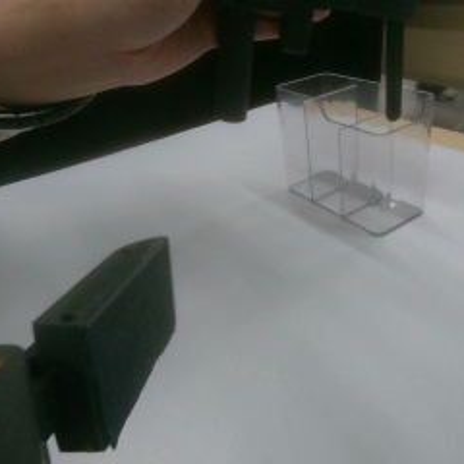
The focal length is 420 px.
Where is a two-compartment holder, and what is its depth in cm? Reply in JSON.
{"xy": [356, 153], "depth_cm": 31.8}
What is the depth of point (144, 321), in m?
0.082
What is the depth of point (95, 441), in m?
0.068
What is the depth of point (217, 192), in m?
0.433
